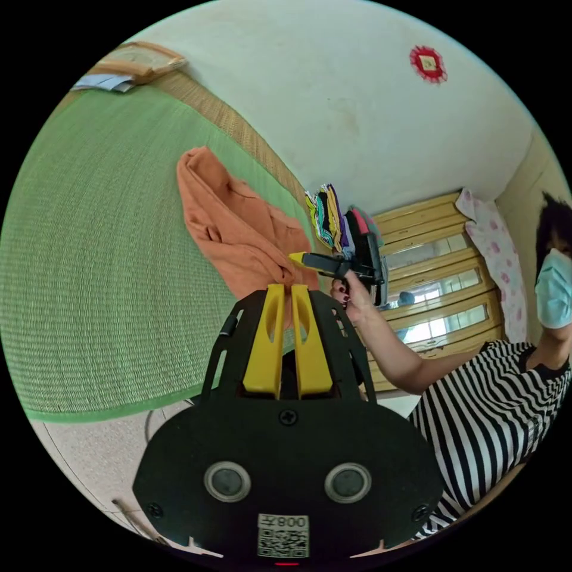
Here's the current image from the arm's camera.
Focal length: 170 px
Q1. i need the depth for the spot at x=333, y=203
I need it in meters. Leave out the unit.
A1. 1.27

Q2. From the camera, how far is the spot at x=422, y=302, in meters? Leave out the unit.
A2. 1.70

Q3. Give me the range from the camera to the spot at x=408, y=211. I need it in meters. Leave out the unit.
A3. 1.86

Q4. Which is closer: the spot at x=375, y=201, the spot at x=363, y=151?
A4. spot at x=363, y=151

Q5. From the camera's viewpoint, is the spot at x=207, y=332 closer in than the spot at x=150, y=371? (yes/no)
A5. no

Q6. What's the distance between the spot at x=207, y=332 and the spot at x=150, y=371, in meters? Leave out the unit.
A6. 0.14

